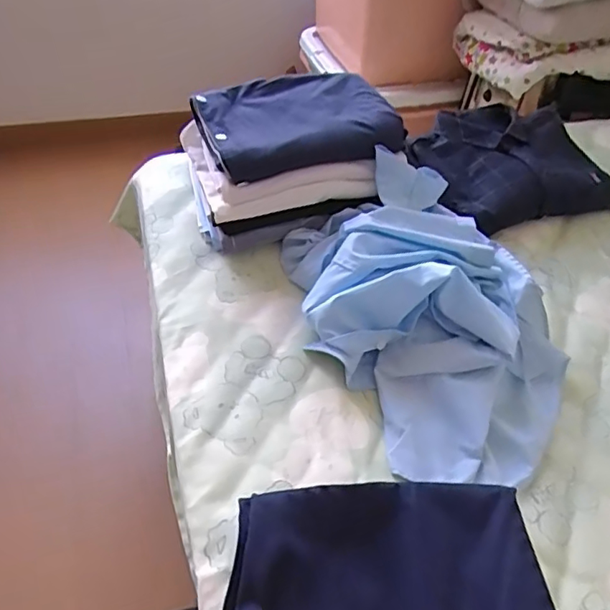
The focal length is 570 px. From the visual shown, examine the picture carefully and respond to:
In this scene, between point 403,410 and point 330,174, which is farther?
point 330,174

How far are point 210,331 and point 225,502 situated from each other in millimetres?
231

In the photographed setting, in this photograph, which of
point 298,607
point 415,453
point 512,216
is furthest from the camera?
point 512,216

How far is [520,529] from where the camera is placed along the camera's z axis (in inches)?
19.08

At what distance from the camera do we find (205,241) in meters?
0.825

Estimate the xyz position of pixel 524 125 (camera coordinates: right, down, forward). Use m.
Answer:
(0.393, -0.321, 1.014)

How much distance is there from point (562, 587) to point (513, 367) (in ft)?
0.782

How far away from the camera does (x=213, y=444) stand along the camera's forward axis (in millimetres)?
606

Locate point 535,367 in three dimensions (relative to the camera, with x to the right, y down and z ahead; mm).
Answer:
(282, 77, 693)

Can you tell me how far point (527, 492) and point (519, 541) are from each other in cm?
12.5

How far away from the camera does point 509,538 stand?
479 mm

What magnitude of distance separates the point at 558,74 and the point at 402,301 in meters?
0.890

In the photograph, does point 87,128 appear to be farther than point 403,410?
Yes

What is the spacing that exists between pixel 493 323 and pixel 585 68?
0.898 meters

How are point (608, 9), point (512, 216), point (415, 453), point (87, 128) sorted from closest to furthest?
point (415, 453) → point (512, 216) → point (608, 9) → point (87, 128)

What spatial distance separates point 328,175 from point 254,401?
34.2 cm

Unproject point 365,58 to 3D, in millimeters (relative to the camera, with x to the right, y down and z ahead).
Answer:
(175, -711, 1631)

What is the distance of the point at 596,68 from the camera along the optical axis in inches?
49.16

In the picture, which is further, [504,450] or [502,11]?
[502,11]

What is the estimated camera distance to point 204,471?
0.582 metres

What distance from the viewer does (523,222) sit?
92.0 centimetres

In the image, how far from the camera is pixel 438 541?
478 millimetres

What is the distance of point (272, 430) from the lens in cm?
62.1
